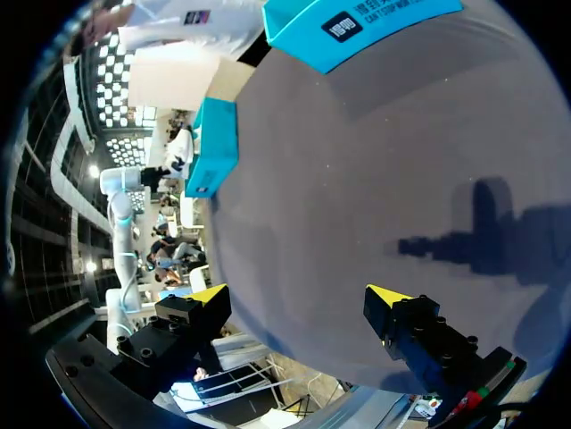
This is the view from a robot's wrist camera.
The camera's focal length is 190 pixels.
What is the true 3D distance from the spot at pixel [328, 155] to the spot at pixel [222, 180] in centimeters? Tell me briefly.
About 52.9 centimetres.
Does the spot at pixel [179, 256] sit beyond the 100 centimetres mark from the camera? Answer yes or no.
Yes
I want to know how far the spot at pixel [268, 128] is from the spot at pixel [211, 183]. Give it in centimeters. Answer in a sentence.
They're about 38.7 centimetres apart.
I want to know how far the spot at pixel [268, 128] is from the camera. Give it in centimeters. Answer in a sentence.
It's 45.5 centimetres away.
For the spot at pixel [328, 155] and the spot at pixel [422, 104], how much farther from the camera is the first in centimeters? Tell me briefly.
Looks like 13.6 centimetres.
